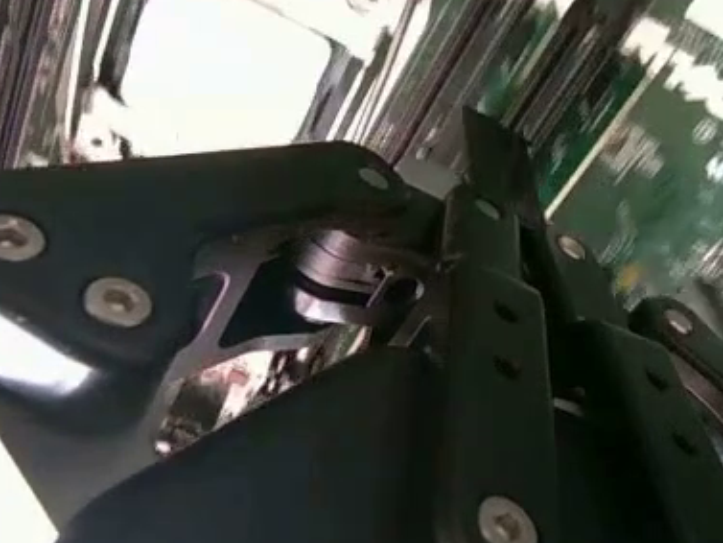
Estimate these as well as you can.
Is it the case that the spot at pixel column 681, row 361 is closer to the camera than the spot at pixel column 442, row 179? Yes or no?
Yes
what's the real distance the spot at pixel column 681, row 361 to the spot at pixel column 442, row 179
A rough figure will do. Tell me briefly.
About 54 mm.
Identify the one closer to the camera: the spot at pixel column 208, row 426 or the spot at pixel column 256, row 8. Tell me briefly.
The spot at pixel column 256, row 8.
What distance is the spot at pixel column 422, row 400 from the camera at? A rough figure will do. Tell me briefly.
About 85 mm from the camera.
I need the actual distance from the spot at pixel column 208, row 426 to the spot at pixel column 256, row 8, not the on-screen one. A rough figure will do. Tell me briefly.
Straight line: 146 mm.
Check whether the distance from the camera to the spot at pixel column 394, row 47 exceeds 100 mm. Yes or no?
Yes
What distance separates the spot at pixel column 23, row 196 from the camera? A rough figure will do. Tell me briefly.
Its depth is about 84 mm.
